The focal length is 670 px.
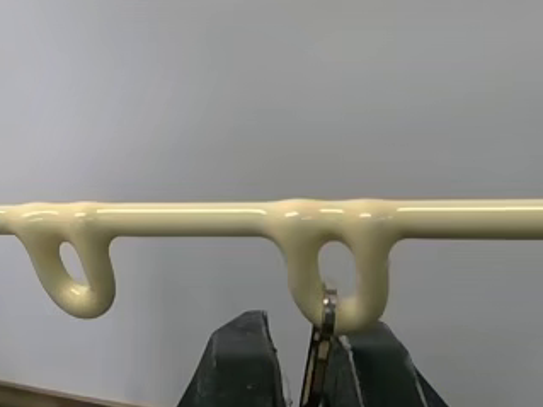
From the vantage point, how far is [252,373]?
0.252 feet

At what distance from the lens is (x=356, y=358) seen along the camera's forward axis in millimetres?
80

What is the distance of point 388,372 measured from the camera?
77 mm

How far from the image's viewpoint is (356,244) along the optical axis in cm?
8.6

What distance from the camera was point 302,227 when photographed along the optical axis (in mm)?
88

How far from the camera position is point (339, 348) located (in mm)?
84

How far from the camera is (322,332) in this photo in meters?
0.089

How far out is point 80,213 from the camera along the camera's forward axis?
93 millimetres

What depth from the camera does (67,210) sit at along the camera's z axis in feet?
0.308
